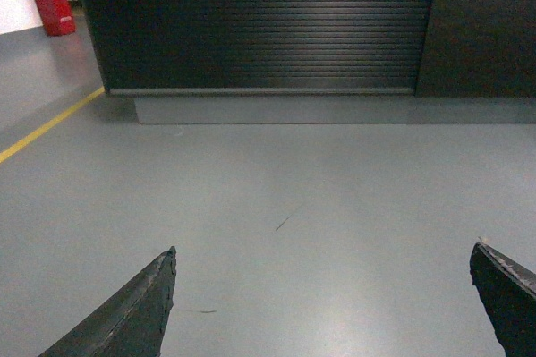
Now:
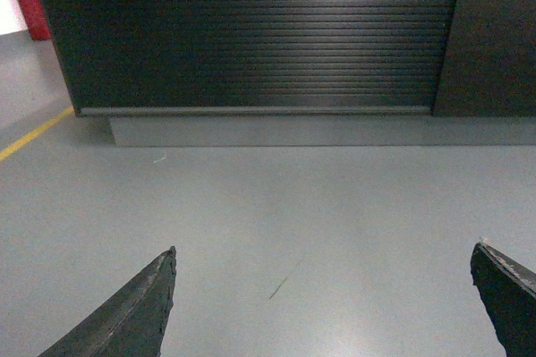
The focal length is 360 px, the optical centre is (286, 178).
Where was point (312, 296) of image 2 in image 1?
[311, 246]
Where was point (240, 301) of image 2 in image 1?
[249, 249]
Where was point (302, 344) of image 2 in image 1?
[301, 281]
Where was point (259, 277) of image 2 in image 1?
[265, 232]
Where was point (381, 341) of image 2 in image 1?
[368, 279]
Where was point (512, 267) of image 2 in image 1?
on the gripper
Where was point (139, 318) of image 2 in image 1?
on the gripper
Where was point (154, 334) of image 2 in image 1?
on the gripper
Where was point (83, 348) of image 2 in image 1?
on the gripper
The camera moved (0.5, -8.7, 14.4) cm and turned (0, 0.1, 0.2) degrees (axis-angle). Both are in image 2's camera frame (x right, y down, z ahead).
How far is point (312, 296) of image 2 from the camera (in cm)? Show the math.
In image 1: (311, 246)
Lens distortion: small
Corrected for the turn = (311, 246) rotated by (0, -0.1, -0.2) degrees = (311, 246)
Shift in y = 246 - 296 = -50 px
Pixels from centre = 246 - 178 = 68 px
Depth = (focal length · move down - pixels from centre · move ahead) / shift = (360 · (-8.7) - 68 · 14.4) / (-50) = (-3132 - 979.2) / (-50) = -4111.2 / (-50) = 82.2 cm
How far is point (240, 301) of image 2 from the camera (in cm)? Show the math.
In image 1: (249, 249)
Lens distortion: small
Corrected for the turn = (249, 249) rotated by (0, -0.1, -0.2) degrees = (249, 249)
Shift in y = 249 - 301 = -52 px
Pixels from centre = 249 - 178 = 71 px
Depth = (focal length · move down - pixels from centre · move ahead) / shift = (360 · (-8.7) - 71 · 14.4) / (-52) = (-3132 - 1022.4) / (-52) = -4154.4 / (-52) = 79.9 cm
